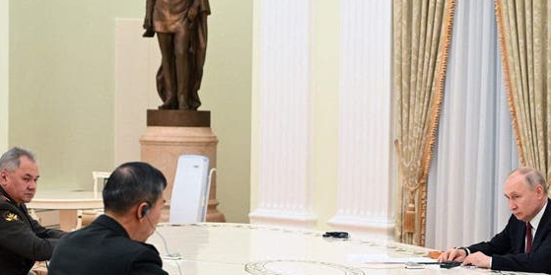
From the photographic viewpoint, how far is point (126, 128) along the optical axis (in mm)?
10995

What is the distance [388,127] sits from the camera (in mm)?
7656

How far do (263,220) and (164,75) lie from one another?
5.74 ft

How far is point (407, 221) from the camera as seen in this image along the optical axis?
7.47m

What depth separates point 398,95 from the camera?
7.55 metres

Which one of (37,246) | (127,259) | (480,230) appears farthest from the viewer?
(480,230)

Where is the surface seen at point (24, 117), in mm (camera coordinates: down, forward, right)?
(-222, 10721, -2836)

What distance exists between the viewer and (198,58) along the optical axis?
8908 millimetres

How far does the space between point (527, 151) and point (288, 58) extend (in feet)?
7.72

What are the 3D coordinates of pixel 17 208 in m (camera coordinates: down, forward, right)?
(0.34, 4.51, -1.23)

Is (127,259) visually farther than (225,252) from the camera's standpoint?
No

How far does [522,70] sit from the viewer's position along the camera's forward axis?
678 cm

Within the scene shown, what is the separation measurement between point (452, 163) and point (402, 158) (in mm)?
431

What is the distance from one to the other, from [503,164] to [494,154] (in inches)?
7.3

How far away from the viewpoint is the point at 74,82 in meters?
11.2

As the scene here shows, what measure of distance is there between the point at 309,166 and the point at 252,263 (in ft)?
12.1

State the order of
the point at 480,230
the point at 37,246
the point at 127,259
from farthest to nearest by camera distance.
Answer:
the point at 480,230
the point at 37,246
the point at 127,259

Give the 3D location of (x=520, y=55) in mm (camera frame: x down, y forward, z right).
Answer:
(-586, 6787, 1758)

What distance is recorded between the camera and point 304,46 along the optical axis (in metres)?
8.11

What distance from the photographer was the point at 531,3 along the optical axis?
677 cm

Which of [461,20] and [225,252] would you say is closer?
[225,252]

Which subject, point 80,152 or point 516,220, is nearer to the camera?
point 516,220

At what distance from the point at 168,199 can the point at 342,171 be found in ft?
5.96
